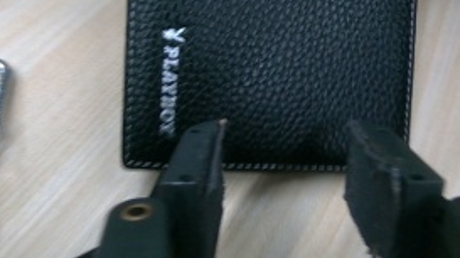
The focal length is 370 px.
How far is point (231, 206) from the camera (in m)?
0.130
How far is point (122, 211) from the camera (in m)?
0.069
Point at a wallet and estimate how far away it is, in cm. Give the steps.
Location: (270, 39)
Edge pixels: (127, 41), (414, 47)
Span in pixels = √((414 - 127)² + (47 - 41)²) = 287 px
Physical span ≈ 10.5 cm
Depth = focal length · physical span / span in pixels = 370 · 10.5 / 287 = 13.5 cm
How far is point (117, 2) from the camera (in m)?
0.181
